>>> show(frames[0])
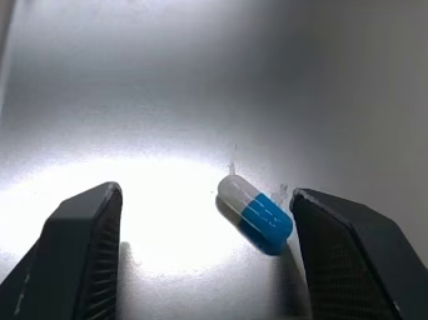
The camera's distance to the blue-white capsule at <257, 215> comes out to 10.6 centimeters.
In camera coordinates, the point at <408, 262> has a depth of 7.1 centimeters.
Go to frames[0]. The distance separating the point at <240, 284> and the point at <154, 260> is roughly 1.9 centimeters.
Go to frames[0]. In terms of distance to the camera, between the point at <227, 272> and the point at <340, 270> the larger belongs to the point at <227, 272>.
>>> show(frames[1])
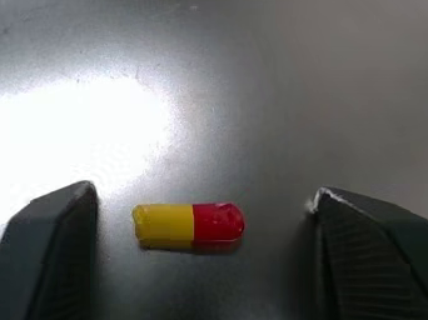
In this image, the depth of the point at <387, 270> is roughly 7.6 centimeters.
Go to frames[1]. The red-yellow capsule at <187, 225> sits 9.9 centimeters from the camera.
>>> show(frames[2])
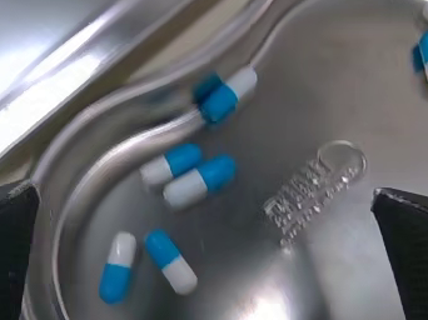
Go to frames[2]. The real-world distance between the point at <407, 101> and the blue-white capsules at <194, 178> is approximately 7.7 centimeters.
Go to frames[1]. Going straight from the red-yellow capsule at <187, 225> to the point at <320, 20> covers 6.6 centimeters.
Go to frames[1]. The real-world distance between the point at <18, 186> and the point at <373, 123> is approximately 8.3 centimeters.
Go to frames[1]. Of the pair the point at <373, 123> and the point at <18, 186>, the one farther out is the point at <373, 123>.
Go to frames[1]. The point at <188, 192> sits 10.6 centimeters from the camera.
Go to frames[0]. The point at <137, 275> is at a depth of 10.3 centimeters.
